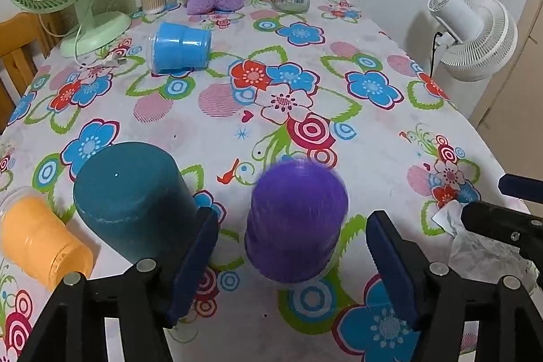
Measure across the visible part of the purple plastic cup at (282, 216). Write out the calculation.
Real size ≈ 5.2 cm
Opposite edges: (250, 205), (338, 236)
Size in the image = √((338 - 250)² + (236 - 205)²) = 93 px
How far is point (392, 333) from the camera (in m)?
0.158
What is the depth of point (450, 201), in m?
0.230
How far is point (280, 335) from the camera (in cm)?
15.8
